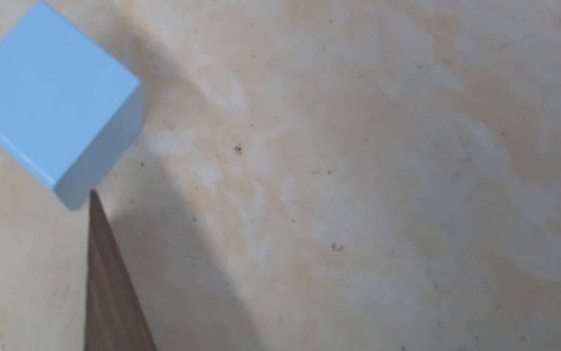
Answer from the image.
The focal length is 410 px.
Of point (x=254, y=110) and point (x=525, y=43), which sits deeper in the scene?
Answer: Between point (x=254, y=110) and point (x=525, y=43), the one lying at greater depth is point (x=525, y=43).
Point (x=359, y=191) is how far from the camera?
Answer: Point (x=359, y=191) lies at roughly 0.131 m from the camera.
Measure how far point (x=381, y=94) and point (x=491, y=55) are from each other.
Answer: Taking depth into account, point (x=381, y=94) and point (x=491, y=55) are 0.038 m apart.
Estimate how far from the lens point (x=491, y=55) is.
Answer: Along the camera's viewing axis, point (x=491, y=55) is 0.156 m out.
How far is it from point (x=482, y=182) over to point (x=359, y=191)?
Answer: Taking depth into account, point (x=482, y=182) and point (x=359, y=191) are 0.036 m apart.
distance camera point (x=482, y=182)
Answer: The distance from the camera to point (x=482, y=182) is 0.143 m.
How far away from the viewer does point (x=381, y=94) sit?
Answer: Point (x=381, y=94) is at a depth of 0.141 m.
